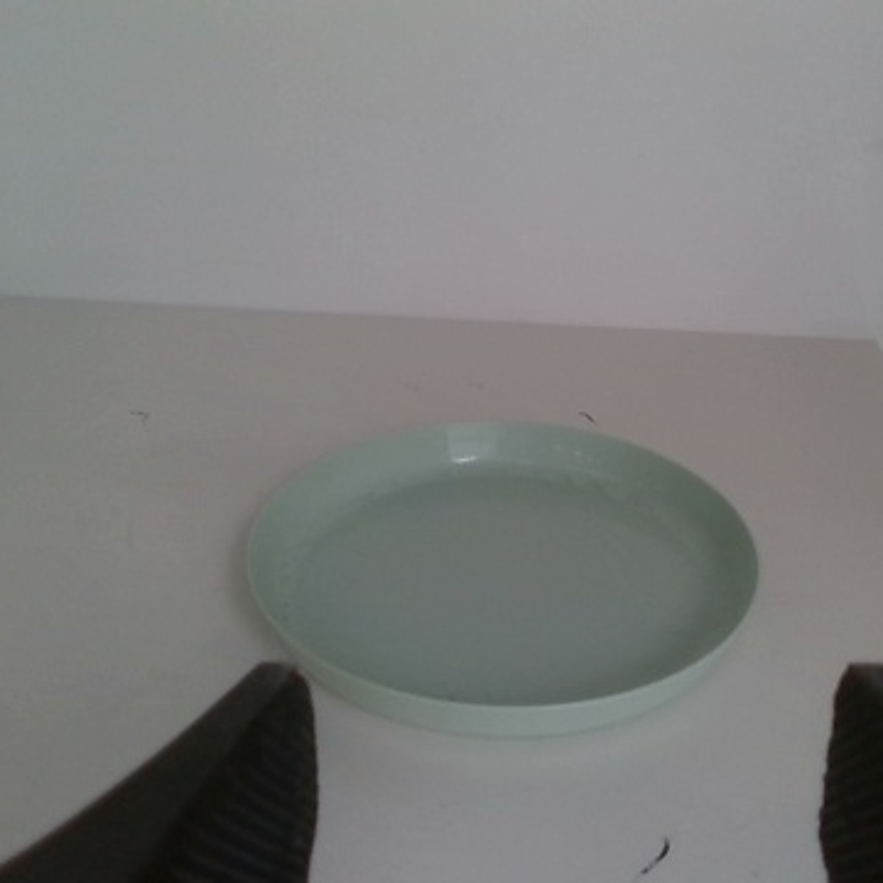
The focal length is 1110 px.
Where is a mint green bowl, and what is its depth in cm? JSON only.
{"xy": [501, 565], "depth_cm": 42.9}
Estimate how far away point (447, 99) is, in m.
0.591
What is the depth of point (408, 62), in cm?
58.2
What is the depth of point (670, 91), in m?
0.588
